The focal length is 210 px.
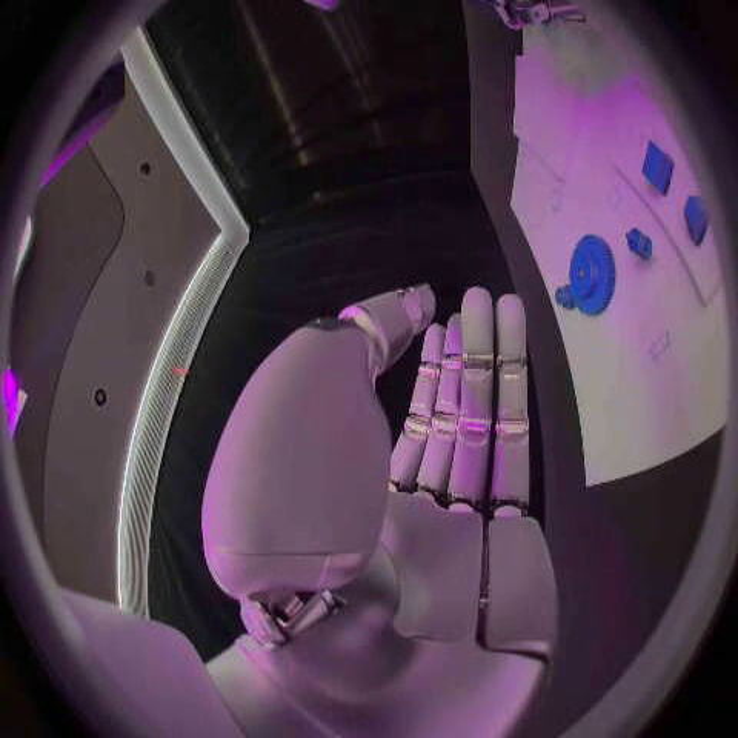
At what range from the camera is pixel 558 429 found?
8.97 inches

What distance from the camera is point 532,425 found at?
1.040 feet

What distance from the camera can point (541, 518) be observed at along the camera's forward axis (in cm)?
23.4
